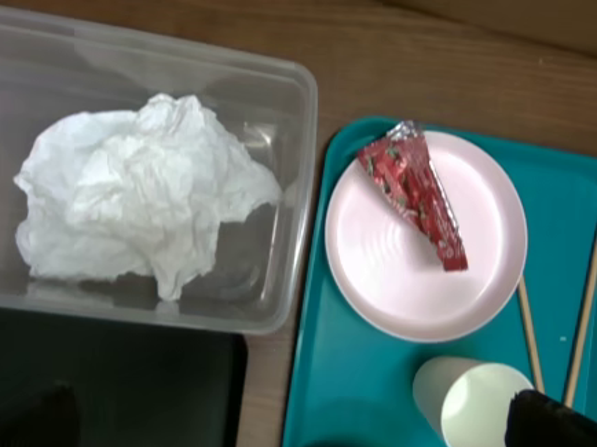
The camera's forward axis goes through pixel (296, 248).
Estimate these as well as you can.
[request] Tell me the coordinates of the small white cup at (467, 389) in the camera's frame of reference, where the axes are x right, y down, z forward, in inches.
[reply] 4.9, 4.0, 12.8
